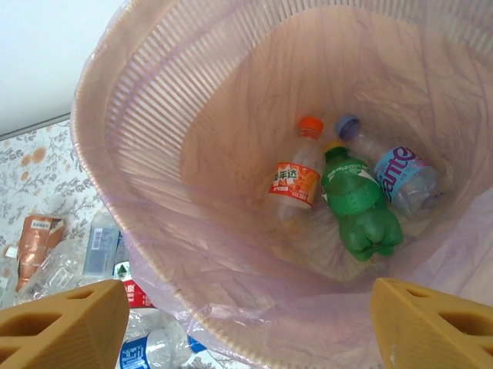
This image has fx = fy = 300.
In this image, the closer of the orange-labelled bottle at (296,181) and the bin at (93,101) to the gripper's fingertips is the bin.
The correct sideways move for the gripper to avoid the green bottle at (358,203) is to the left.
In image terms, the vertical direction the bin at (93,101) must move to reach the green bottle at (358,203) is down.
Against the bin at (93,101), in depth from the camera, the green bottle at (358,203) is farther.
